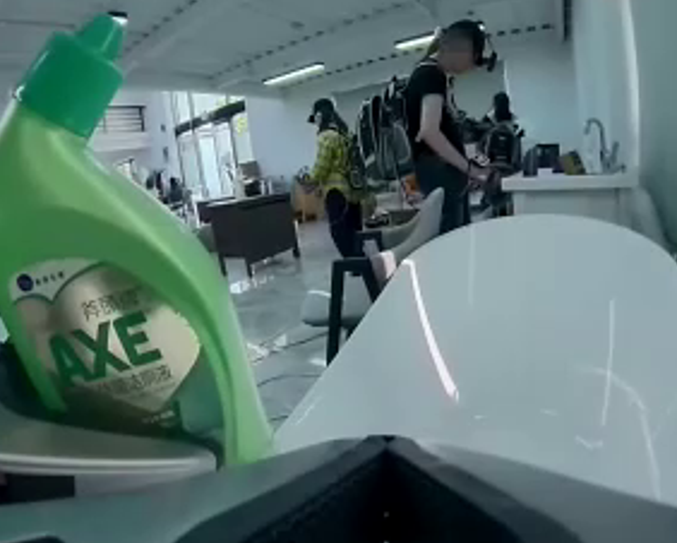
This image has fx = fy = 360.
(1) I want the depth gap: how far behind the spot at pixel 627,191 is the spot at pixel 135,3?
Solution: With the spot at pixel 627,191 set to zero depth, the spot at pixel 135,3 sits at 1.87m.
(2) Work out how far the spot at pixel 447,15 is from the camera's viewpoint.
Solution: By my estimate, the spot at pixel 447,15 is 3.56m from the camera.
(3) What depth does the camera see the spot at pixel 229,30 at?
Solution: The depth of the spot at pixel 229,30 is 3.84m.
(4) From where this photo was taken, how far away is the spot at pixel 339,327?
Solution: The spot at pixel 339,327 sits 1.11m from the camera.
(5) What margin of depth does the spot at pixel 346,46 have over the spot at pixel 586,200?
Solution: The distance from the camera to the spot at pixel 346,46 exceeds that to the spot at pixel 586,200 by 3.01m.
